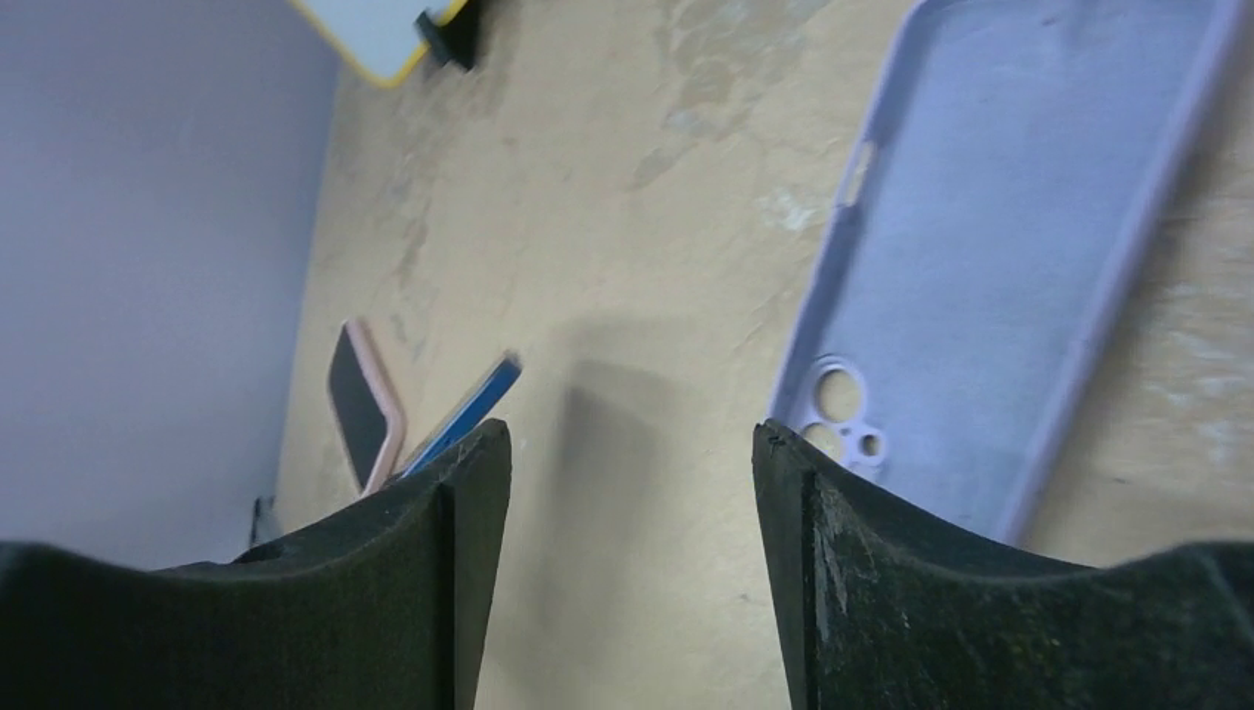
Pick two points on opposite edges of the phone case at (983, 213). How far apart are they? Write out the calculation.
Real span ≈ 7.9 cm
Edges: (853, 158), (1132, 277)
Span in pixels = √((1132 - 853)² + (277 - 158)²) = 303 px
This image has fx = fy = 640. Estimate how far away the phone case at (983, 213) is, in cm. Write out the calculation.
Depth = focal length · real span / span in pixels = 640 · 7.9 / 303 = 16.7 cm
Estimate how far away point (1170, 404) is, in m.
0.136
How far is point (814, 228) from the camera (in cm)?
20.9
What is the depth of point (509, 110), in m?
0.371
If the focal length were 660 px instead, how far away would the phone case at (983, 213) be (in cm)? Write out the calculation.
Depth = focal length · real span / span in pixels = 660 · 7.9 / 303 = 17.2 cm
